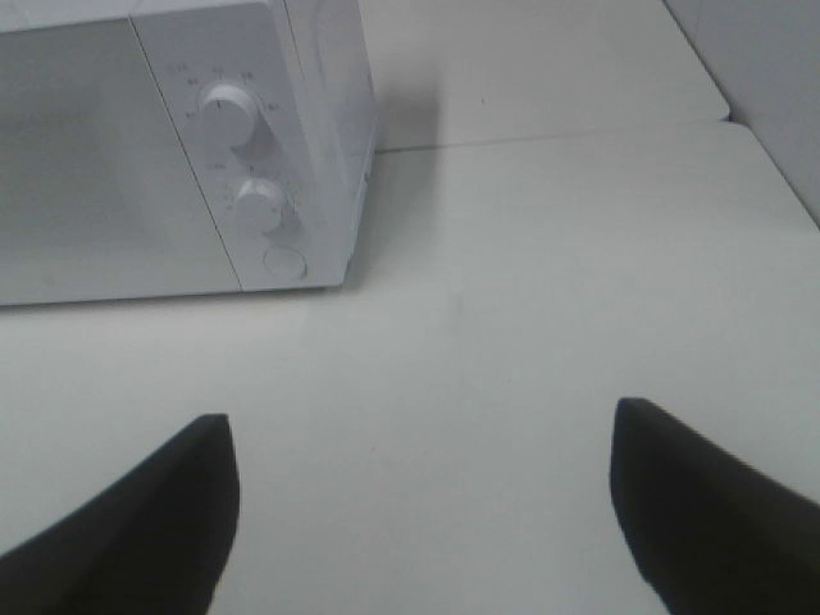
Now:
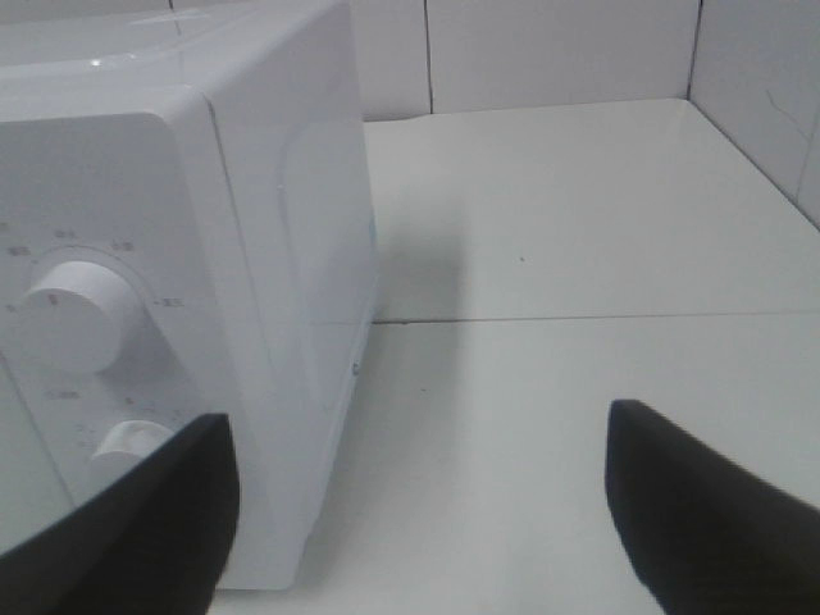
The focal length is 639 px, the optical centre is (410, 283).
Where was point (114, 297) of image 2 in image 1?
[246, 104]
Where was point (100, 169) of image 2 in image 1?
[236, 33]
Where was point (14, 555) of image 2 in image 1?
on the gripper
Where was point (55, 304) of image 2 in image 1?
[219, 107]
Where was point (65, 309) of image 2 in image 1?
[224, 110]
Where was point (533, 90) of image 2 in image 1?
out of view
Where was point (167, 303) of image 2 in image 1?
[270, 108]
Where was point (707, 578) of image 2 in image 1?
on the gripper
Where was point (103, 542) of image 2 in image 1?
on the gripper
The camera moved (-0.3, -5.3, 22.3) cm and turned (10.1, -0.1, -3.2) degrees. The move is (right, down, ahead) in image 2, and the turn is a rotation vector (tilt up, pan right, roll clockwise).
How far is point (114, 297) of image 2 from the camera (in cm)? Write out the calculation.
Match in image 1: (246, 104)
Lens distortion: small
Without the rotation = (246, 104) rotated by (-10.1, 0.1, 3.2) degrees = (260, 212)
Parallax in x = 260 − 114 = 146 px
Pixels from centre = 260 − 410 = -150 px
Depth = (focal length × move right − pixels from centre × move ahead) ÷ parallax = (639 × (-0.3) − (-150) × 22.3) ÷ 146 = (-191.7 − (-3345)) ÷ 146 = 3153.3 ÷ 146 = 21.6 cm
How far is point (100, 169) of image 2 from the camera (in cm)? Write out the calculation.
Match in image 1: (236, 33)
Lens distortion: small
Without the rotation = (236, 33) rotated by (-10.1, 0.1, 3.2) degrees = (257, 147)
Parallax in x = 257 − 100 = 157 px
Pixels from centre = 257 − 410 = -153 px
Depth = (focal length × move right − pixels from centre × move ahead) ÷ parallax = (639 × (-0.3) − (-153) × 22.3) ÷ 157 = (-191.7 − (-3411.9)) ÷ 157 = 3220.2 ÷ 157 = 20.5 cm
